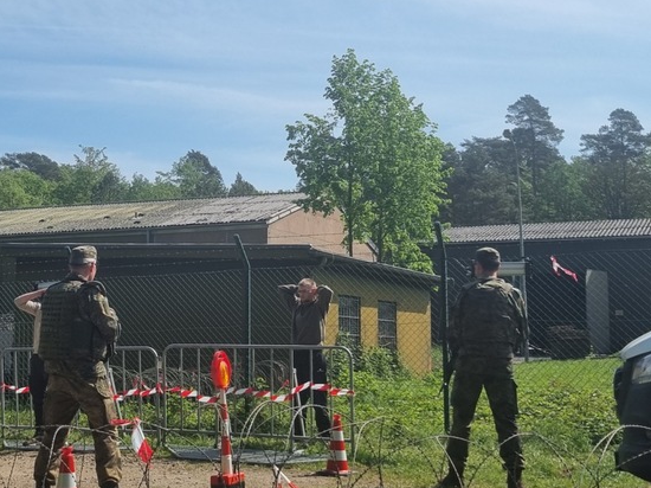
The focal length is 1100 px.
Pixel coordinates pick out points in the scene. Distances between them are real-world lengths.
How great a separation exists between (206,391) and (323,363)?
190cm

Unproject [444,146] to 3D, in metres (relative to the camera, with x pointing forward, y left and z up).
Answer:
(40.48, -4.29, 3.56)

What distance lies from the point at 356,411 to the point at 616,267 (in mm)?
11707

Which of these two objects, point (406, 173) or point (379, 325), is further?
point (406, 173)

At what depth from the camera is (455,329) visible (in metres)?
9.41

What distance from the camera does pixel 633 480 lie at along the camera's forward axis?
10143 mm

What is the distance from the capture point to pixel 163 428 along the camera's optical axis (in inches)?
472

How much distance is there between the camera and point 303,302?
41.5ft

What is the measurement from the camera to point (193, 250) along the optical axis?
23.7 meters

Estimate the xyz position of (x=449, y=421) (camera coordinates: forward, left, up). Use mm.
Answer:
(11315, -1233, -1779)

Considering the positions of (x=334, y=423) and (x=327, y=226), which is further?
(x=327, y=226)

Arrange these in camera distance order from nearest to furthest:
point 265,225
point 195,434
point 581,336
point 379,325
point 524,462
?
point 524,462
point 195,434
point 581,336
point 379,325
point 265,225

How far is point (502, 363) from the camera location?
30.2 ft

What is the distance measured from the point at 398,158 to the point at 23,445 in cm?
2719

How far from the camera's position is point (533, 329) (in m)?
22.2

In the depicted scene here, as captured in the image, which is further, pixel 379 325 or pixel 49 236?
pixel 49 236

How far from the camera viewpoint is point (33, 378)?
10.6m

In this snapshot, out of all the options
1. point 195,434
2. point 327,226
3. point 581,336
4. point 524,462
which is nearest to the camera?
point 524,462

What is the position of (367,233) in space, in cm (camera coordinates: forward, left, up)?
(3893, -145, 36)

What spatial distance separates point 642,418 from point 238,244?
7.14 metres

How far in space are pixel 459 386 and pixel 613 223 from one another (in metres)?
45.6

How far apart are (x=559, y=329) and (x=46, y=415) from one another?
17.8 metres

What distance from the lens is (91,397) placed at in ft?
26.3
